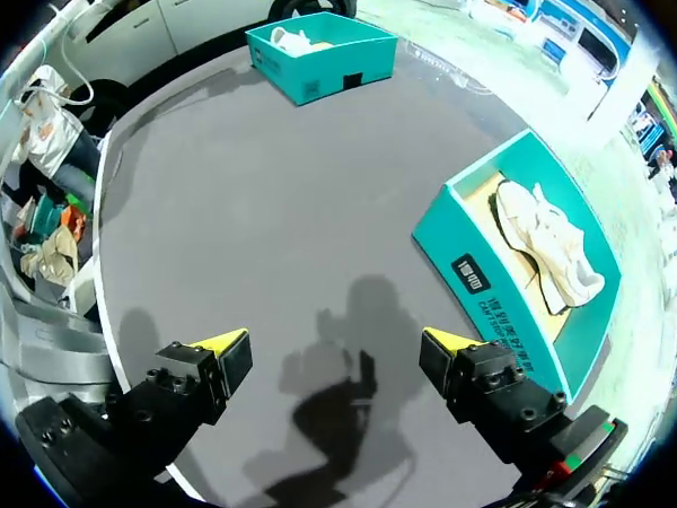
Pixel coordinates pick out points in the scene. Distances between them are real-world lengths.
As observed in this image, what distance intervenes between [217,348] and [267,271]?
0.280m

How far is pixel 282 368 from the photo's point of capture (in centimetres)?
31.3

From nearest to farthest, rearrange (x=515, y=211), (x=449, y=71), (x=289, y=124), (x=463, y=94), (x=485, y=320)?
(x=485, y=320)
(x=515, y=211)
(x=289, y=124)
(x=463, y=94)
(x=449, y=71)

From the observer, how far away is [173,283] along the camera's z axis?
351mm

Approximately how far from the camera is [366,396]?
0.300 m

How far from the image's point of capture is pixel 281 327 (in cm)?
33.3

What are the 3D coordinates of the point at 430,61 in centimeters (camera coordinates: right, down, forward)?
(32.4, -66.7, 58.6)

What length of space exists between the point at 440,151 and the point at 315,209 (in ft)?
0.958

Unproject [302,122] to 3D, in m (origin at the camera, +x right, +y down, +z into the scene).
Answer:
(-0.078, -0.288, 0.466)

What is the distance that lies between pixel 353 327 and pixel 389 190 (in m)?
0.240

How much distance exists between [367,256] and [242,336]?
0.910 feet

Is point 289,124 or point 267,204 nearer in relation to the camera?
point 267,204

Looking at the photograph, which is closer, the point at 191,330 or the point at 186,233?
the point at 191,330

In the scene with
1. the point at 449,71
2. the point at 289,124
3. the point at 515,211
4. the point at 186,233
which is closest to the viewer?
the point at 515,211

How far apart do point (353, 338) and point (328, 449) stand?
188 millimetres

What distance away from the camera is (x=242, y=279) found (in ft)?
1.166

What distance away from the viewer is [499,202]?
0.352m

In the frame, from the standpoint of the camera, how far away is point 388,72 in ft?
1.680

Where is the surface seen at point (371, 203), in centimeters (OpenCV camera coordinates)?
(5.6, -8.5, 39.6)

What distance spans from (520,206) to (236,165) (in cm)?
54.0

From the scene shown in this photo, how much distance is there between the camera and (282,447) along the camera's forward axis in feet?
0.887

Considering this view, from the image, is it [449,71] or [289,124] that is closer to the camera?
[289,124]

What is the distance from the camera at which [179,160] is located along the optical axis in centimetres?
44.2
